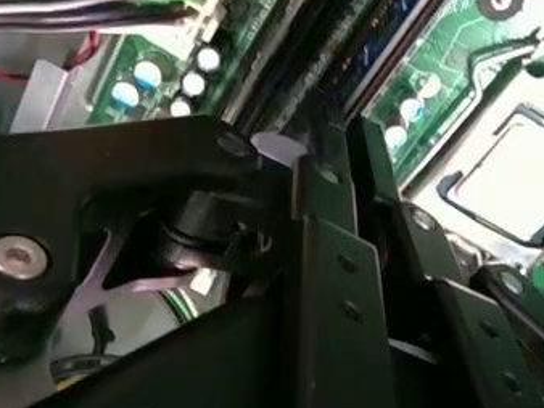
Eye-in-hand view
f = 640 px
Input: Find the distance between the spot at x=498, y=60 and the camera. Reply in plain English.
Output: It's roughly 6.5 inches from the lens.
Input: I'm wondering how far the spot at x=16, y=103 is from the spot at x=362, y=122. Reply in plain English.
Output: I'd say 4.7 inches.
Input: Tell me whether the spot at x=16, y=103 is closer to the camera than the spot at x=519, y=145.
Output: no
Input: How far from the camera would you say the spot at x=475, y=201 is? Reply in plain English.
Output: About 7.4 inches from the camera.
